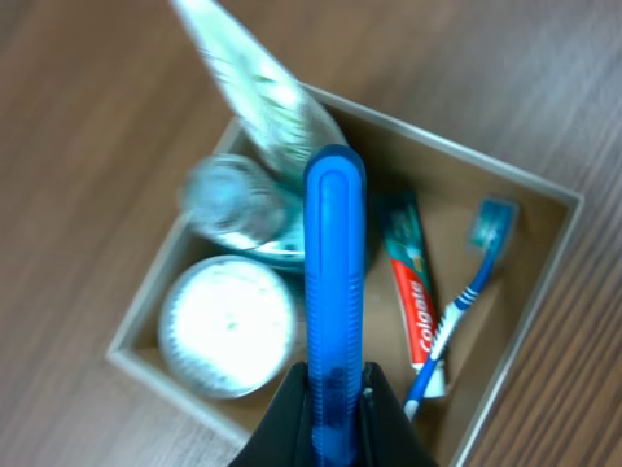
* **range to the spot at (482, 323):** 11.2 inches
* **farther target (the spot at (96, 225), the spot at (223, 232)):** the spot at (96, 225)
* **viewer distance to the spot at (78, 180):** 15.4 inches
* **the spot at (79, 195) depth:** 15.2 inches
